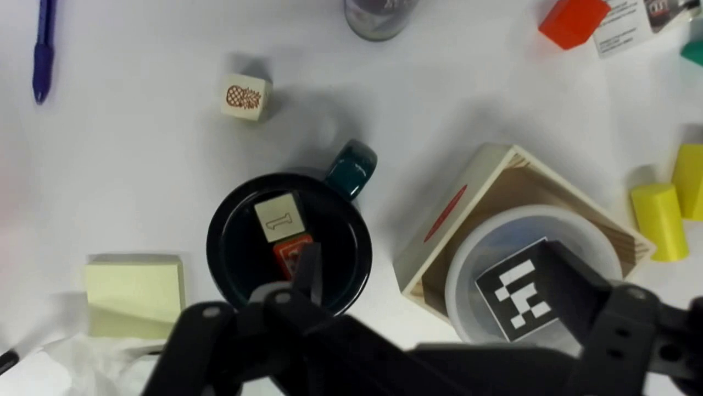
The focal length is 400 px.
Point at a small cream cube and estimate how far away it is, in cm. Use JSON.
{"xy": [245, 98], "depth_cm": 29.1}
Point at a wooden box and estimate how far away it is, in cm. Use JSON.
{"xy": [439, 242], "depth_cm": 28.0}
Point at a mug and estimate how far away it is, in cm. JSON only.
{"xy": [358, 242], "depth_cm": 26.0}
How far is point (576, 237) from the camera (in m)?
0.267
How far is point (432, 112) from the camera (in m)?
0.326
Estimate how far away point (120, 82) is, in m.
0.320
